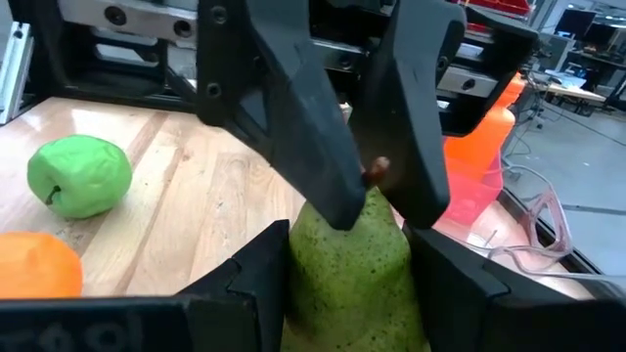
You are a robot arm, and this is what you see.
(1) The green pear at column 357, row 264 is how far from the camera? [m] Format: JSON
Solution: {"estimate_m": 0.078}
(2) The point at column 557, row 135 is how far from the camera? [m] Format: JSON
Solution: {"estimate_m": 4.308}
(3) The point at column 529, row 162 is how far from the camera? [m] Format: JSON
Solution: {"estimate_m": 3.314}
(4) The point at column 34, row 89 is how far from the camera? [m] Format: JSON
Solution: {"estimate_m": 0.483}
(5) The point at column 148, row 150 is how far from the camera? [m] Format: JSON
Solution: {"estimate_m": 0.434}
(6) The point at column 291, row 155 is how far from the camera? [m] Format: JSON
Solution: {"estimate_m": 0.073}
